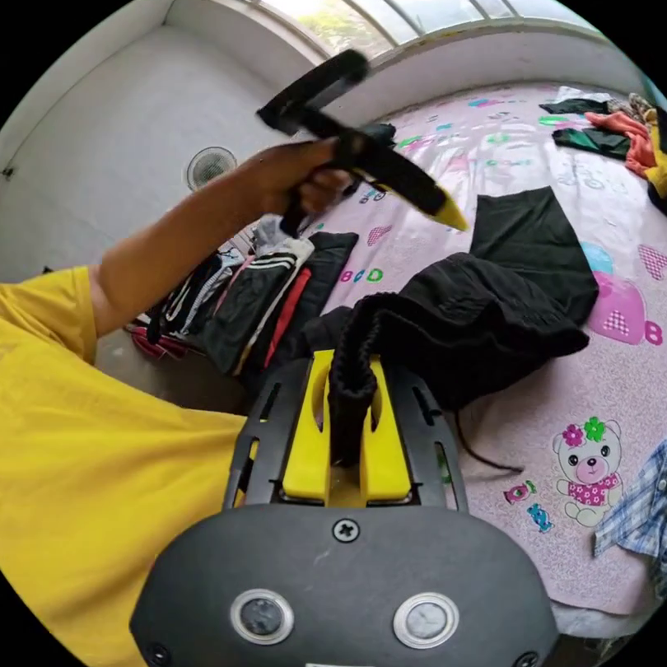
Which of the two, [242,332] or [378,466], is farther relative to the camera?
[242,332]

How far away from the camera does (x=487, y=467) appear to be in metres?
0.24

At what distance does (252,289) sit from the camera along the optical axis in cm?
64.6

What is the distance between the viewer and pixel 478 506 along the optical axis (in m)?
0.22

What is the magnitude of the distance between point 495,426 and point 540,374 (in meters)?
0.10

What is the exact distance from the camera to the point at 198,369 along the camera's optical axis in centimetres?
180.2

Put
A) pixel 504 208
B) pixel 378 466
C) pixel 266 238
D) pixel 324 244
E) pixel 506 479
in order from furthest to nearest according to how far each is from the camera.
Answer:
pixel 266 238 > pixel 324 244 > pixel 504 208 > pixel 506 479 > pixel 378 466

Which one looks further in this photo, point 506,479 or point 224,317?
point 224,317

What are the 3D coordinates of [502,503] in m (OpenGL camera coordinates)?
(0.226, -0.221, -0.201)

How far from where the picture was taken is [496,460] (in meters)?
0.24

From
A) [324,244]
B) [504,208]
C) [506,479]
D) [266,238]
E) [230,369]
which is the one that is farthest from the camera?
[266,238]

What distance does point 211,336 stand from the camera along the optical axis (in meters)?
0.69

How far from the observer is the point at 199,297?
0.80 metres

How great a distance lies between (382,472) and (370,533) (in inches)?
0.87

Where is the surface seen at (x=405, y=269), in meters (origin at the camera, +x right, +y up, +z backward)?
(0.167, 0.150, -0.512)

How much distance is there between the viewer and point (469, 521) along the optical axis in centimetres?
3.8

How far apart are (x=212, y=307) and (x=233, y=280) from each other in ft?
0.46

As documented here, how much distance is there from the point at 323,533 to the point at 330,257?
734mm

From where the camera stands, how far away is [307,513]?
4.3 centimetres

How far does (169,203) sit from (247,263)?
1.25 metres

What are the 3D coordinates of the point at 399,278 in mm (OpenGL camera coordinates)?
(151, 127, -509)

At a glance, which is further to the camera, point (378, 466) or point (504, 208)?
point (504, 208)

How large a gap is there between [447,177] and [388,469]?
2.658ft
